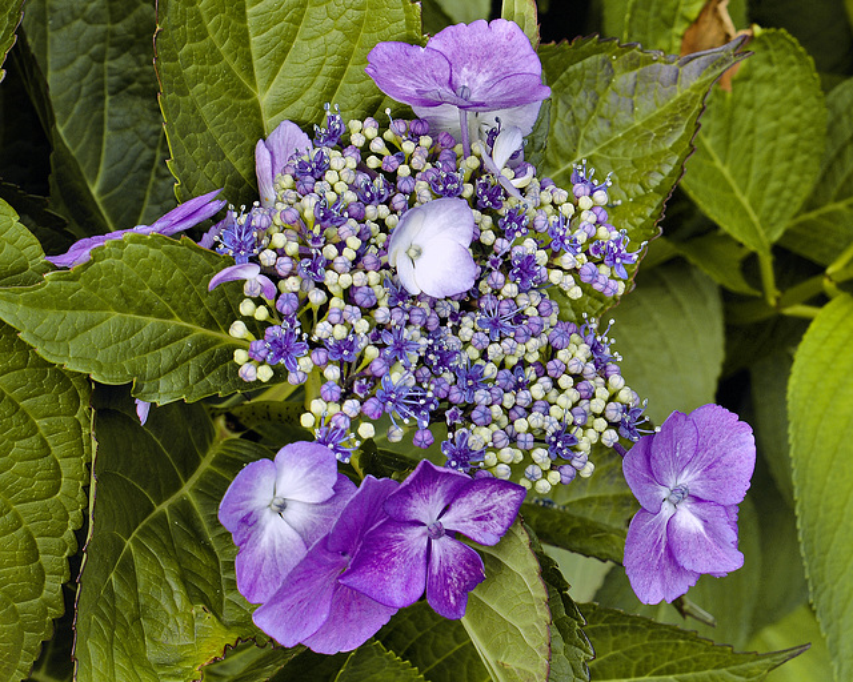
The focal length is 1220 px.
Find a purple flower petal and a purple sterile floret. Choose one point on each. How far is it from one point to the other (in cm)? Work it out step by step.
Purple flower petal: at (720, 457), depth ≈ 21.6 cm
Purple sterile floret: at (687, 501), depth ≈ 21.9 cm
Gap across the image ≈ 1.0 cm
Depth gap = 21.9 - 21.6 = 0.3 cm
Total distance = sqrt(gap across the image^2 + depth gap^2) = sqrt(1.0^2 + 0.3^2) = 1.0 cm
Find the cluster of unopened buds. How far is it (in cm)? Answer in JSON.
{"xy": [431, 296], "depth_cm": 20.7}
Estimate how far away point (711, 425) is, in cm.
21.6
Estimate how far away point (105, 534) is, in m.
0.209
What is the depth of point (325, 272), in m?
0.204
